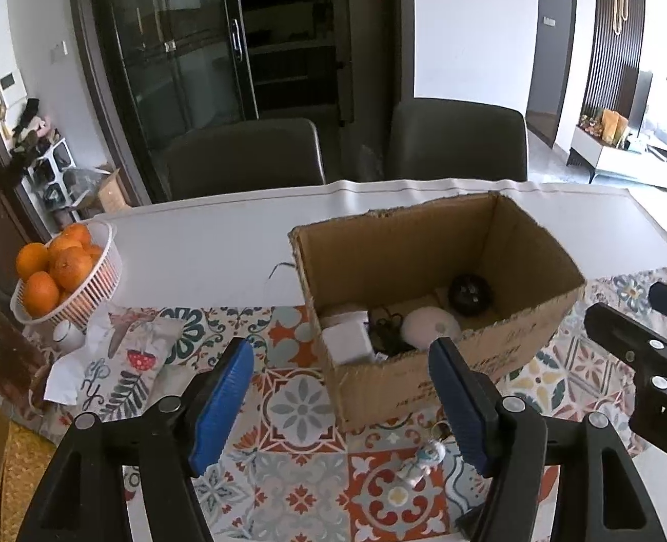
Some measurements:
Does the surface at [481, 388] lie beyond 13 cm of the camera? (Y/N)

N

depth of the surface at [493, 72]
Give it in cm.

109.2 cm

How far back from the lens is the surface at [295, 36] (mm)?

2507 mm

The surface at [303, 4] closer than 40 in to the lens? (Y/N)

N

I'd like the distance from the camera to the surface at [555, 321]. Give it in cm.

23.3 cm

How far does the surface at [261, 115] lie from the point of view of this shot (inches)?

114.2 in

